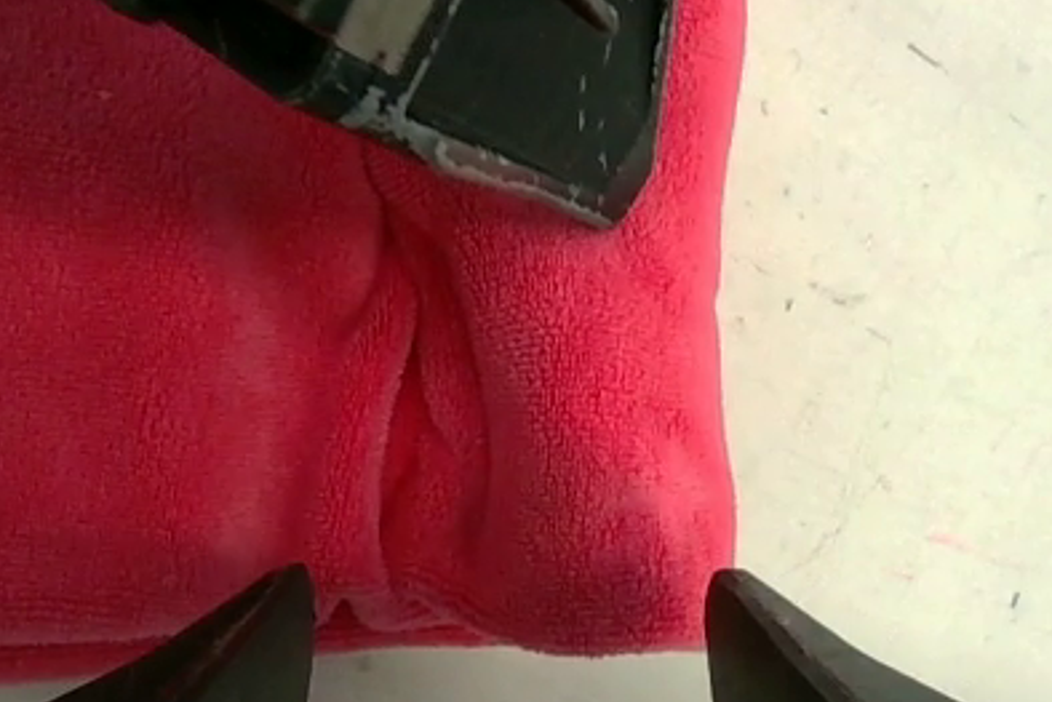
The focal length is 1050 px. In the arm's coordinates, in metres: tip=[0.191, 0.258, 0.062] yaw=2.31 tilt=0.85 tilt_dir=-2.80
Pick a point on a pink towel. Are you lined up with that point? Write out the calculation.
Pink towel: at (44, 334)
Where the gripper would land if it went straight down: (457, 569)
Error right in the image ≈ -0.060 m
Error up in the image ≈ 0.037 m
Image right, in the arm's axes = (cos(yaw), sin(yaw)) = (cos(2.31), sin(2.31)) = (-0.674, 0.739)
Image up, in the arm's axes = (-sin(yaw), cos(yaw)) = (-0.739, -0.674)
Move = error right × image right + error up × image up = -0.060 × (-0.674, 0.739) + 0.037 × (-0.739, -0.674) = (0.013, -0.069) m
New position = tip + move = (0.191, 0.258) + (0.013, -0.069) = (0.204, 0.189) m
Length of the move = √(0.013² + (-0.069)²) = 0.070 m
Lined up (within 0.02 m)? 0.070 ≥ 0.02, so no
